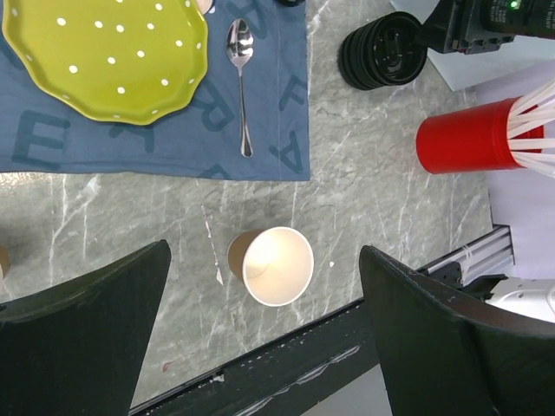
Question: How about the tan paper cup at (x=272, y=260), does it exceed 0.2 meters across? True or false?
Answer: false

